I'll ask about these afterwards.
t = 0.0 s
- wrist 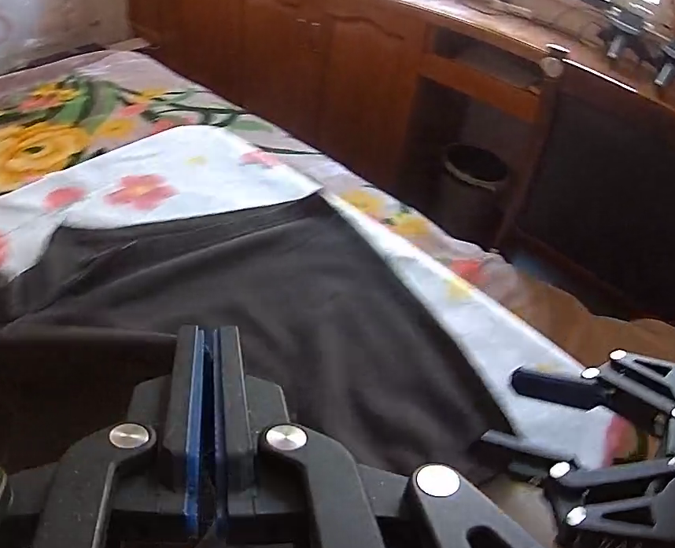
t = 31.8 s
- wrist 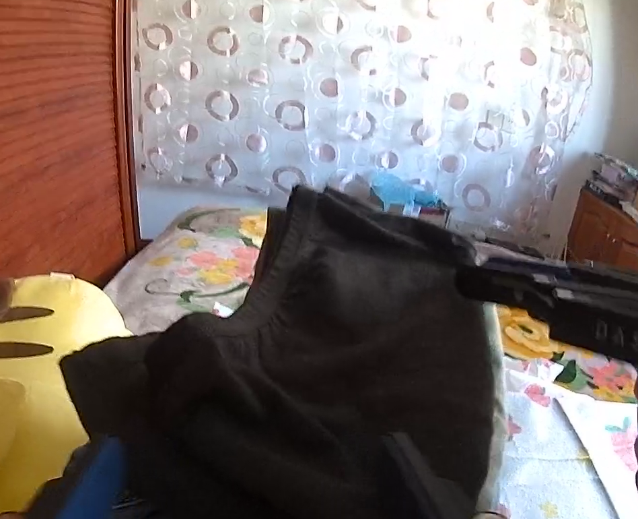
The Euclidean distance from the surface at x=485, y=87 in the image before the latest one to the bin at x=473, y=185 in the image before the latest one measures 0.419 m.
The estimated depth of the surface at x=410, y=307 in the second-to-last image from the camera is 0.335 m.
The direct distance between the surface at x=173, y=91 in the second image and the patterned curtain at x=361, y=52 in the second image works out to 0.889 m.
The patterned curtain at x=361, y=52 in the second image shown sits 1.762 m from the camera.
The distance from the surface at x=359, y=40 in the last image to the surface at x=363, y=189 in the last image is 0.728 m.
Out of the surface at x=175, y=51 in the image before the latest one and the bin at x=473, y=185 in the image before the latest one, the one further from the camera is the surface at x=175, y=51 in the image before the latest one.
